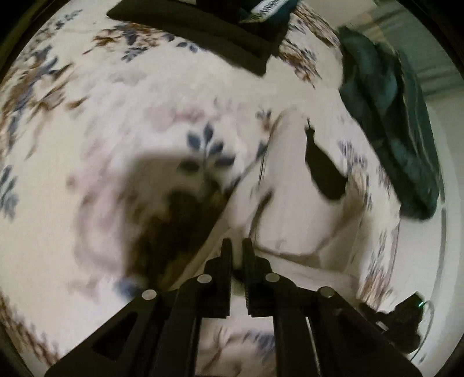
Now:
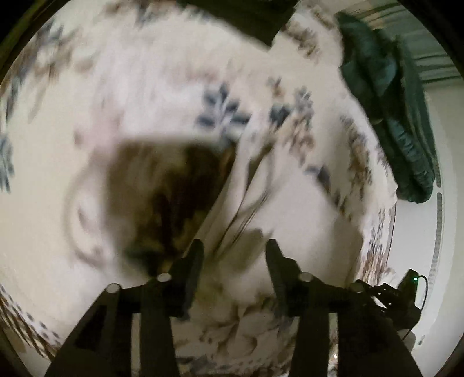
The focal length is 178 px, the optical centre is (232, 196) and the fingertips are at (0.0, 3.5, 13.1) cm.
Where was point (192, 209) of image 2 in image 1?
[176, 252]
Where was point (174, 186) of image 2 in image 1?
[158, 230]
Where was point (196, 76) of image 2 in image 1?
[181, 116]
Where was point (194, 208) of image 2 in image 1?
[177, 250]
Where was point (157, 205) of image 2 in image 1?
[145, 246]
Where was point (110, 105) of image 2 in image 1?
[99, 148]
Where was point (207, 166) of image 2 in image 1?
[190, 211]
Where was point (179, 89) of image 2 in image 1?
[164, 131]
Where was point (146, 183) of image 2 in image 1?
[134, 226]
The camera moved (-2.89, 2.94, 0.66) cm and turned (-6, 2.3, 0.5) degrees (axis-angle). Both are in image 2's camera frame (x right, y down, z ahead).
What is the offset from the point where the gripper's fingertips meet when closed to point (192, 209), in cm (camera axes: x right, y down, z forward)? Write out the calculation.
Same point in image 1: (176, 252)
Lens distortion: too large to triangulate
Depth by eye ≈ 18.3 cm
Right of the camera = (x − centre x) × depth ÷ focal length = (192 − 232) × 18.3 ÷ 178 = -4.1 cm
Down from the camera = (y − centre y) × depth ÷ focal length = (209 − 196) × 18.3 ÷ 178 = 1.3 cm
From the fingertips = (right, down, depth) − fingertips = (-4.1, 1.3, 18.3) − (0.0, 3.5, 13.1) = (-4.1, -2.2, 5.2) cm
Between the fingers? no
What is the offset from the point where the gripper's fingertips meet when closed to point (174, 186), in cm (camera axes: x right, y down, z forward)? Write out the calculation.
Same point in image 1: (158, 230)
Lens distortion: too large to triangulate
Depth by eye ≈ 17.4 cm
Right of the camera ≈ -6.0 cm
Down from the camera ≈ -1.0 cm
From the fingertips = (right, down, depth) − fingertips = (-6.0, -1.0, 17.4) − (0.0, 3.5, 13.1) = (-6.0, -4.5, 4.3) cm
Between the fingers? no
